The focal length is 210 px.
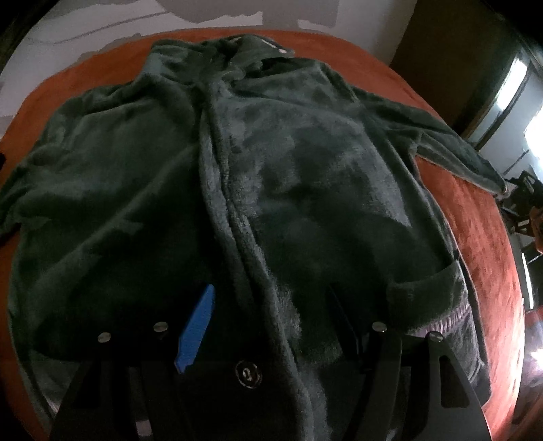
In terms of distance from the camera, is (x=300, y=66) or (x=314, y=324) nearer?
(x=314, y=324)

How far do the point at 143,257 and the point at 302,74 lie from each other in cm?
30.7

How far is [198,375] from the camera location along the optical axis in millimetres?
96

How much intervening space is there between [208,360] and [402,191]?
0.775 feet

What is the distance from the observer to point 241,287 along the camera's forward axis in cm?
12.0

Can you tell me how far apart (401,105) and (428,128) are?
6.4 cm

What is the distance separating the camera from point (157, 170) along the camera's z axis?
0.154 m

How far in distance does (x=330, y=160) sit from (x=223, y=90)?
13.6cm

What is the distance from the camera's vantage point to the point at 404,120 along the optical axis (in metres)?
0.255

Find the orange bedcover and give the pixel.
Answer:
(475,216)

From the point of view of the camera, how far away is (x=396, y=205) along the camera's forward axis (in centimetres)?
18.3

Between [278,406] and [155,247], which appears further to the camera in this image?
[155,247]

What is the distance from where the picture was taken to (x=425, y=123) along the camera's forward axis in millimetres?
257

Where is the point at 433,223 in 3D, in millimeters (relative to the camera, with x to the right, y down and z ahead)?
(181, -5, 181)

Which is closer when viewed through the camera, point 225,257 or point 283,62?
point 225,257

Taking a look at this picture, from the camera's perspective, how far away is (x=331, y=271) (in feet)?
0.465

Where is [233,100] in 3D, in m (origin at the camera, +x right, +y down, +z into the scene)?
(-0.038, -0.132, 0.186)

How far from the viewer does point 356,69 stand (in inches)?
14.24
